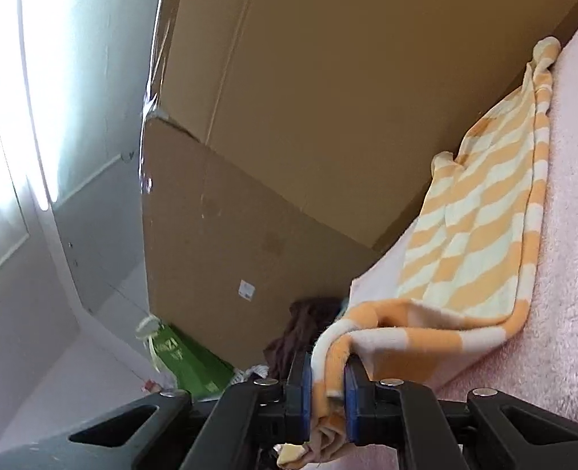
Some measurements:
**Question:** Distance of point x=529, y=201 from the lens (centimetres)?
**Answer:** Its depth is about 22.1cm.

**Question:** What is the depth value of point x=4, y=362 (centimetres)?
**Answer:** 171.4cm or so.

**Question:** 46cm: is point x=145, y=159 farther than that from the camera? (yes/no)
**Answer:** yes

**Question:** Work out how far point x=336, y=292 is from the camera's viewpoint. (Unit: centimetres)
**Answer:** Close to 87.2cm.

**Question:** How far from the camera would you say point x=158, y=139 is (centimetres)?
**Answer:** Estimated at 81.0cm.

